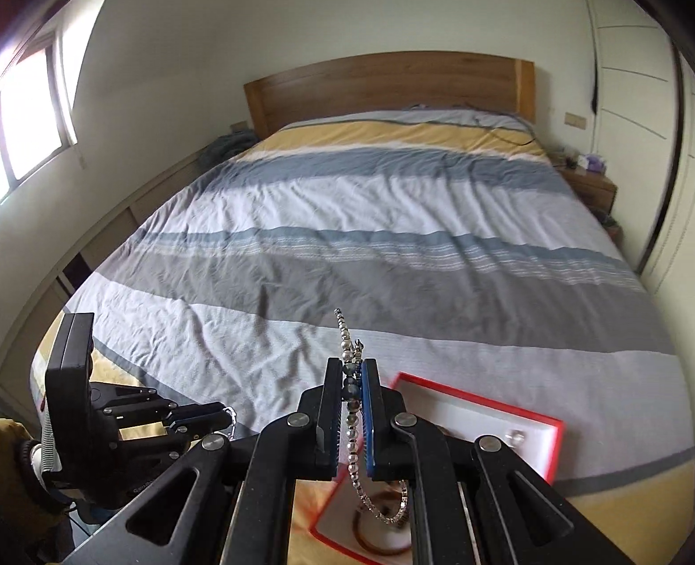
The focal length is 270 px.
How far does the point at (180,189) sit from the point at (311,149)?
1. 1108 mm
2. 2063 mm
1
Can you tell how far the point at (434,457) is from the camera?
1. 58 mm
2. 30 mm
1
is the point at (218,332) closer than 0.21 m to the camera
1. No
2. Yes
1
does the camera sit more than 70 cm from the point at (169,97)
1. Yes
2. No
1
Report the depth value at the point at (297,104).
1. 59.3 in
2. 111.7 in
1
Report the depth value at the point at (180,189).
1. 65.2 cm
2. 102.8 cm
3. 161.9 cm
3
